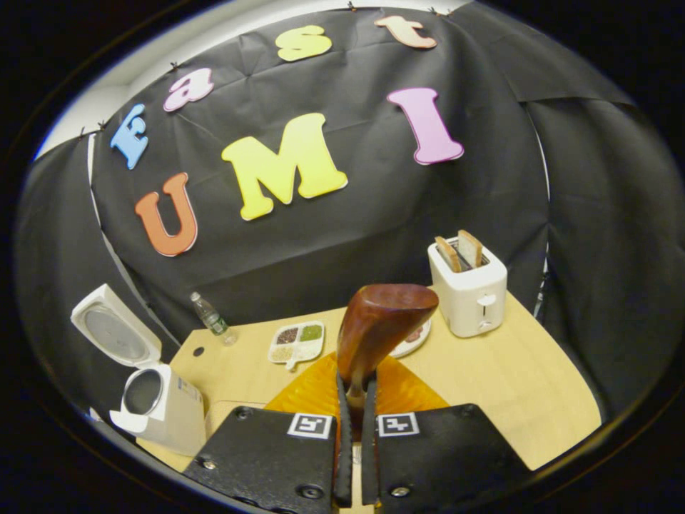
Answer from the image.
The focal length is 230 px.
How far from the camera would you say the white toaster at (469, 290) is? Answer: 36.2 centimeters
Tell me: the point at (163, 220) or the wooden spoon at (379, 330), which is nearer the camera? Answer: the wooden spoon at (379, 330)
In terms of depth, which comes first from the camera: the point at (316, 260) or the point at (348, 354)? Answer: the point at (348, 354)
